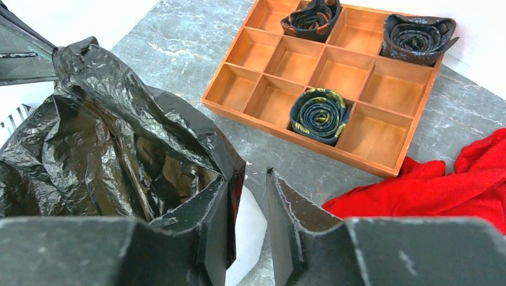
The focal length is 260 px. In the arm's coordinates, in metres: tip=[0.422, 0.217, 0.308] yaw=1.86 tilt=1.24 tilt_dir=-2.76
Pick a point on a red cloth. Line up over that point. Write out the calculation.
Red cloth: pixel (466, 193)
Where the gripper would land: (296, 212)
Offset right in the picture ~ 0.216 m
Offset up in the picture ~ 0.015 m
Picture right, in the arm's axes = (cos(yaw), sin(yaw)) = (cos(1.86), sin(1.86)) = (-0.285, 0.958)
Picture up, in the arm's axes = (-sin(yaw), cos(yaw)) = (-0.958, -0.285)
Move = offset right * picture right + offset up * picture up = 0.216 * (-0.285, 0.958) + 0.015 * (-0.958, -0.285) = (-0.076, 0.203) m
New position = tip + move = (0.422, 0.217) + (-0.076, 0.203) = (0.346, 0.420) m
Distance to move = sqrt((-0.076)**2 + 0.203**2) = 0.217 m
Already lined up (within 0.02 m)? 0.217 >= 0.02, so no
